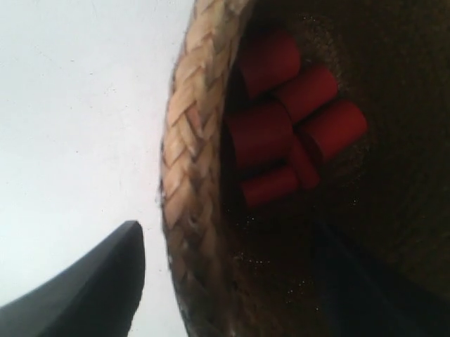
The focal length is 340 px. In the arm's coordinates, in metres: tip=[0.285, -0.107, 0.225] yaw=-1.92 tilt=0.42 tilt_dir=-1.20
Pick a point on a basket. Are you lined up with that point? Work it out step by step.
Basket: at (373, 194)
Where the gripper would land: (151, 169)
Gap right in the picture ≈ 0.195 m
Gap up in the picture ≈ -0.025 m
Picture right, in the arm's axes = (cos(yaw), sin(yaw)) = (cos(-1.92), sin(-1.92)) = (-0.342, -0.940)
Picture up, in the arm's axes = (-sin(yaw), cos(yaw)) = (0.940, -0.342)
Move = gap right × picture right + gap up × picture up = 0.195 × (-0.342, -0.940) + (-0.025) × (0.940, -0.342) = (-0.090, -0.175) m
Target = tip + move = (0.285, -0.107) + (-0.090, -0.175) = (0.195, -0.282) m
Distance to move = √((-0.090)² + (-0.175)²) = 0.197 m
Lined up (within 0.02 m)? 0.197 ≥ 0.02, so no
